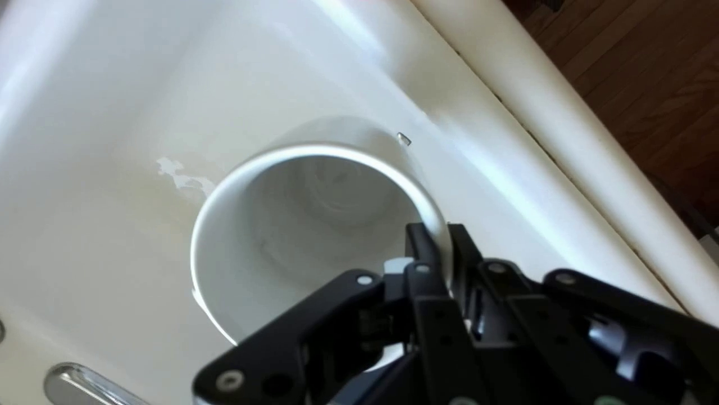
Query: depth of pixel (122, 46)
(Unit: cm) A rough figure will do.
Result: It's about 36 centimetres away.
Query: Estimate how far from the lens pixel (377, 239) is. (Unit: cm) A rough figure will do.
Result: Close to 24 centimetres.
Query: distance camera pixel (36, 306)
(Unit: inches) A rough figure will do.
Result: The camera is 19 inches from pixel (36, 306).
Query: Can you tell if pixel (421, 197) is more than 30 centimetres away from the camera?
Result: no
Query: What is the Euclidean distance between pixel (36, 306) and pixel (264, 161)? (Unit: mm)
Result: Roughly 496 millimetres in a straight line.
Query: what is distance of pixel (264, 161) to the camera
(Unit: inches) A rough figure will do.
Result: Pixel (264, 161) sits about 5 inches away.
